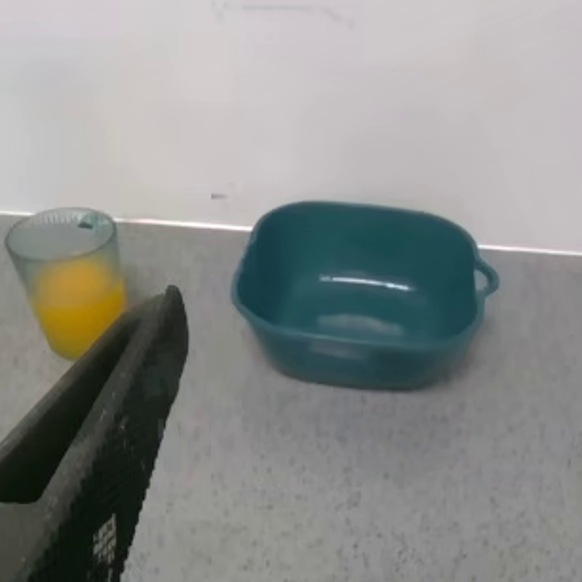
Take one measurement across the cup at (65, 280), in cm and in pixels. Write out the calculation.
Actual size ~ 7.5 cm
Edge pixels: (29, 297), (118, 258)
Size in pixels = sqrt((118 - 29)**2 + (297 - 258)**2) = 97 px
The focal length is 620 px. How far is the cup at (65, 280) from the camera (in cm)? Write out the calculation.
Distance = focal length * actual size / size in pixels = 620 * 7.5 / 97 = 47.9 cm
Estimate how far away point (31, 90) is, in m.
0.638
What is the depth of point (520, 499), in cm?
46.4
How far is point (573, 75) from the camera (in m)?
0.608
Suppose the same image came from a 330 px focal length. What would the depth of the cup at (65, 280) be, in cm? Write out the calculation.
Distance = focal length * actual size / size in pixels = 330 * 7.5 / 97 = 25.5 cm
